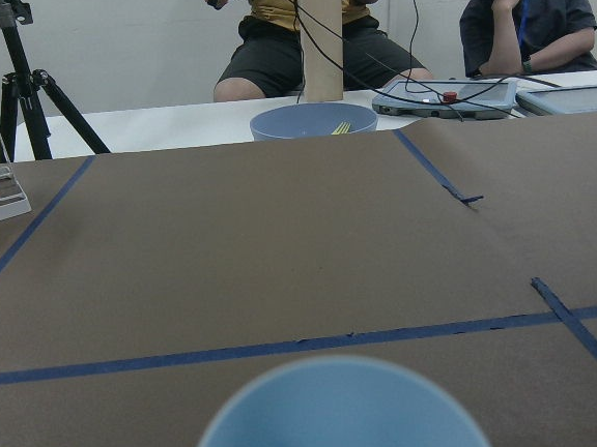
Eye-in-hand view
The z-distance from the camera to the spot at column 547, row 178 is 48 cm.
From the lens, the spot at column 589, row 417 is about 23 cm away.
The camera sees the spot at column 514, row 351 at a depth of 28 cm.
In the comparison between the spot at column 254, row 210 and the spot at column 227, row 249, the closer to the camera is the spot at column 227, row 249.
